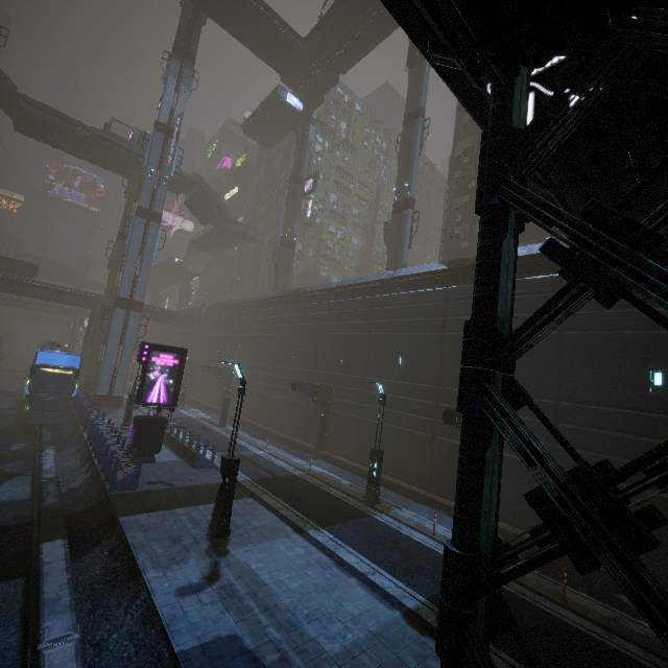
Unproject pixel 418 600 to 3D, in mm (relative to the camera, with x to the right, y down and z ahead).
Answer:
(2278, 7230, 9055)

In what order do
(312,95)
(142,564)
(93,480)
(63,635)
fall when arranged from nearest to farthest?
(63,635) < (142,564) < (93,480) < (312,95)

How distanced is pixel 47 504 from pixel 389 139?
8305 centimetres

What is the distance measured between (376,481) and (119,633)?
35.0 feet

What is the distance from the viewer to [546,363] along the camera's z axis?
51.6 ft

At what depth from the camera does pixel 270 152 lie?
7119 centimetres

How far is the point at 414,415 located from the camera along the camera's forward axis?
2027cm

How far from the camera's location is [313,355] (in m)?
29.1

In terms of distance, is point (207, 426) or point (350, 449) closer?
point (350, 449)

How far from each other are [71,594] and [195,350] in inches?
1794

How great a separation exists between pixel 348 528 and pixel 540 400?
10391 mm

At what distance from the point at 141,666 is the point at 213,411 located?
31.7m

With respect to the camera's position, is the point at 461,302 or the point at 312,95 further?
the point at 312,95

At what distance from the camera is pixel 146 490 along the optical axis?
1378cm

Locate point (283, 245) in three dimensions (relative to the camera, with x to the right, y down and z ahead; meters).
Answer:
(-6.47, -11.27, 42.69)

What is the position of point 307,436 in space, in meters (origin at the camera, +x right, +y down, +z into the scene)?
(-2.20, 8.51, 27.66)

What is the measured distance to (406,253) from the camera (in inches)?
1146

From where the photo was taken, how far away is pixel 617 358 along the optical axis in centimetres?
1386

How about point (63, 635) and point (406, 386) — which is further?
point (406, 386)

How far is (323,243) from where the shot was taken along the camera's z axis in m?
61.1

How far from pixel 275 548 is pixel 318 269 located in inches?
2091

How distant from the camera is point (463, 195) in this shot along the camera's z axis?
32125 mm

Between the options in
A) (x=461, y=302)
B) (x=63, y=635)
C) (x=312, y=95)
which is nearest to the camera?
(x=63, y=635)
